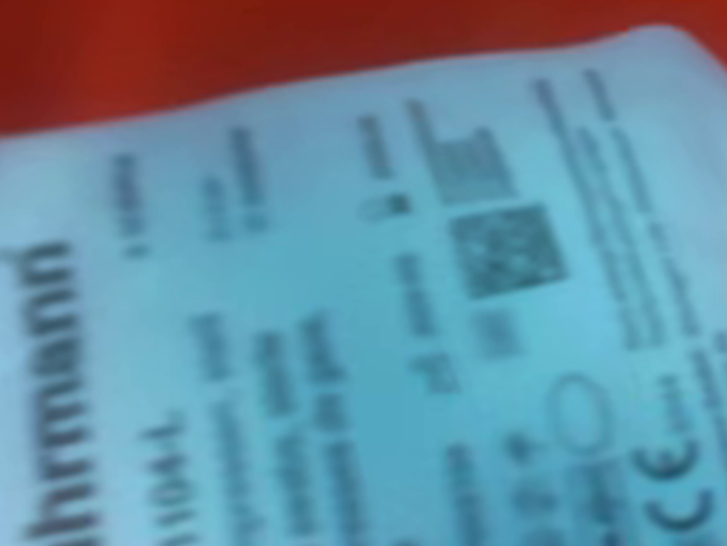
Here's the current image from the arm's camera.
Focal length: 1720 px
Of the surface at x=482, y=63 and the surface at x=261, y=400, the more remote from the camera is the surface at x=482, y=63.
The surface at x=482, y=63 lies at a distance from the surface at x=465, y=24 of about 0.036 metres.
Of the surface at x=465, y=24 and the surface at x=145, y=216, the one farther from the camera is the surface at x=465, y=24.
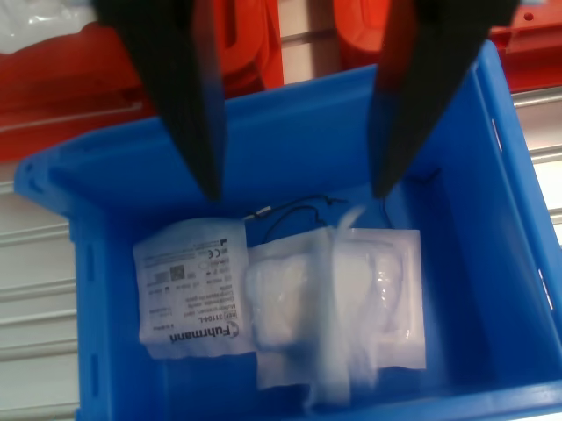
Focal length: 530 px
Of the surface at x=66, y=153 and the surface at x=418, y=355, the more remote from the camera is the surface at x=418, y=355.
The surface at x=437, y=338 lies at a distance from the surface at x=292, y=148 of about 0.141 metres.
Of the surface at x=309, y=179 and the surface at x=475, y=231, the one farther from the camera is the surface at x=309, y=179.
